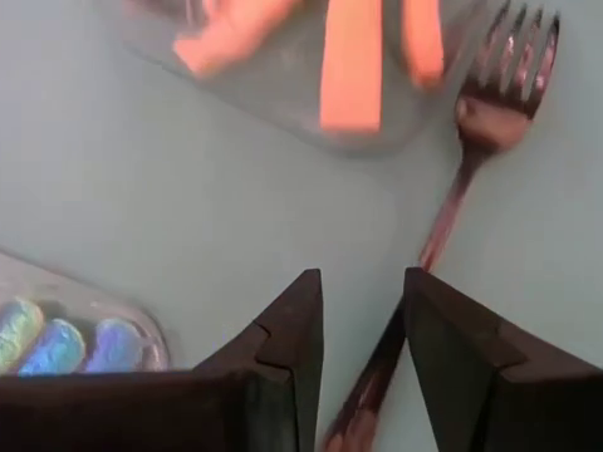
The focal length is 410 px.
the point at <238, 221> distance from lens	15.9 cm
the point at <333, 261> distance from lens	14.8 cm
the point at <233, 188> distance from lens	16.2 cm
the point at <48, 319> distance from lens	16.6 cm
the point at <224, 353> distance from lens	6.5 cm
the point at <280, 217> distance from lens	15.6 cm
viewer distance to the point at <550, 72>	14.5 cm
the point at <224, 353> ↔ the point at <280, 217> distance	9.4 cm
